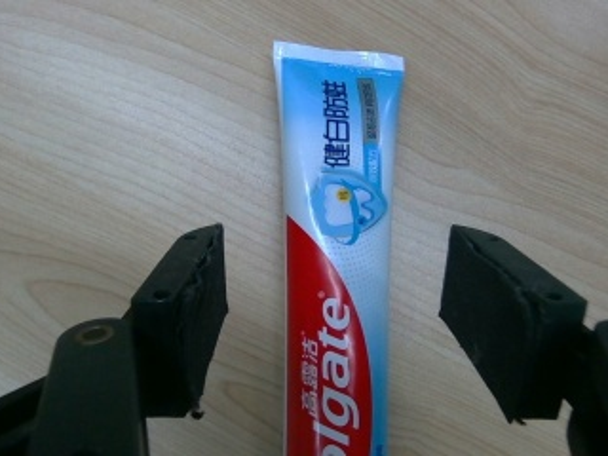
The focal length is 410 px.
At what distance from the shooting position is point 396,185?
18.8cm

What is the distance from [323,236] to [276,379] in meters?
0.066

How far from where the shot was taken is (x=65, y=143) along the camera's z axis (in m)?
0.175

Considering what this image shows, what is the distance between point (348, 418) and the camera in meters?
0.143

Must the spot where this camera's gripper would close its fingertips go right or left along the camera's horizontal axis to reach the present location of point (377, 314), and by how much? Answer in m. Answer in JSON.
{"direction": "right", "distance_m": 0.019}

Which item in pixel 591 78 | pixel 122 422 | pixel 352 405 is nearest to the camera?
pixel 122 422

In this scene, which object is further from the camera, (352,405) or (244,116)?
(244,116)

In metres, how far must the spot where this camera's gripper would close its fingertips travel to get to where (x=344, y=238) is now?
0.042

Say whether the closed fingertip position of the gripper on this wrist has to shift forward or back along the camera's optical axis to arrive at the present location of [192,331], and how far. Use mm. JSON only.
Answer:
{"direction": "back", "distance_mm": 37}

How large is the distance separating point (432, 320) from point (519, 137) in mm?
96

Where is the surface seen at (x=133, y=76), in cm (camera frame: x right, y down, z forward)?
(-7.5, -6.7, 18.1)

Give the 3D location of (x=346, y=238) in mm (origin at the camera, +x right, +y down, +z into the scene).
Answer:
(16, 4, 154)

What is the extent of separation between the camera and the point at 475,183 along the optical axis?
19.1 centimetres

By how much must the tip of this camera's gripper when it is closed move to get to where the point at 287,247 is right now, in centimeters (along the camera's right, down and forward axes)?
(-1.4, 0.1, 4.6)

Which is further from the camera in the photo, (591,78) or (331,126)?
(591,78)

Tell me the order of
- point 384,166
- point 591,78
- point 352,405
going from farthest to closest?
point 591,78 → point 384,166 → point 352,405

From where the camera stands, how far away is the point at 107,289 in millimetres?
170

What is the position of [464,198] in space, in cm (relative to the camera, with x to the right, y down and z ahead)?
(7.4, -1.4, 19.0)

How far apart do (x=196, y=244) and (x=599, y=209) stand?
19.4cm

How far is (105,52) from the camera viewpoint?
18.1cm

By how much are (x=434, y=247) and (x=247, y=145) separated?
3.73 inches

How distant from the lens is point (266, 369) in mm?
173

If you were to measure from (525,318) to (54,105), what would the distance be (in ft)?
0.633

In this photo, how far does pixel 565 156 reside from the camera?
197mm

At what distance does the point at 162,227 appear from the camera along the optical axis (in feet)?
0.574

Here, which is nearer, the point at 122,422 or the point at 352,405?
the point at 122,422

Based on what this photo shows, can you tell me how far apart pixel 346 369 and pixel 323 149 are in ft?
0.273
